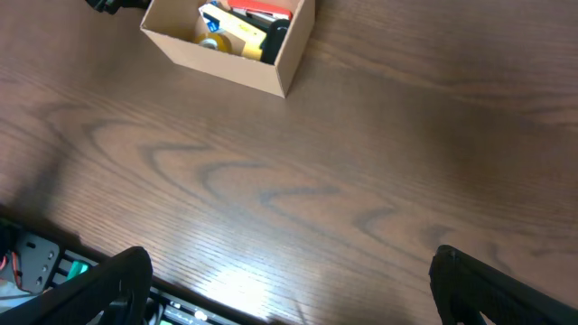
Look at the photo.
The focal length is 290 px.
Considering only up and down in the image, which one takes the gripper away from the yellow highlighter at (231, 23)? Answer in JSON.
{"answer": "down"}
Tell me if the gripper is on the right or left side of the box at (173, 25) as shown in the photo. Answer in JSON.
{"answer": "right"}
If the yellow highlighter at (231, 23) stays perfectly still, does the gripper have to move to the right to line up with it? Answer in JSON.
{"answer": false}
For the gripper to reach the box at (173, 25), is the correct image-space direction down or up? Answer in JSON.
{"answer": "up"}
